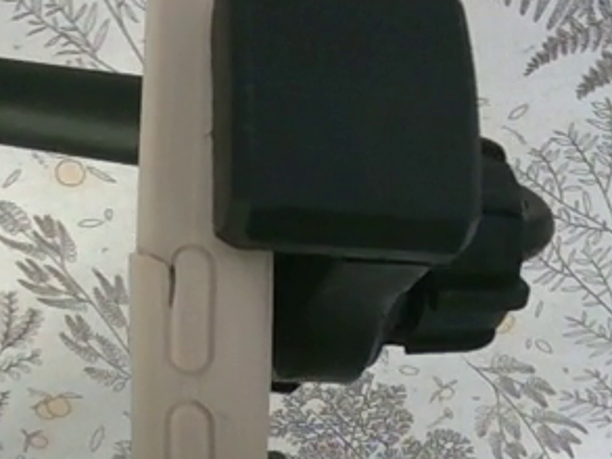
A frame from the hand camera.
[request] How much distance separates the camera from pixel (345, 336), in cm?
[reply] 10.5
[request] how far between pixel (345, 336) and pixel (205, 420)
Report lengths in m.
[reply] 0.031
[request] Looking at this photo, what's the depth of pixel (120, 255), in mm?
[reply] 298
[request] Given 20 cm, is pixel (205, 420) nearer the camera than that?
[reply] yes
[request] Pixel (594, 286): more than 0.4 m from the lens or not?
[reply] no
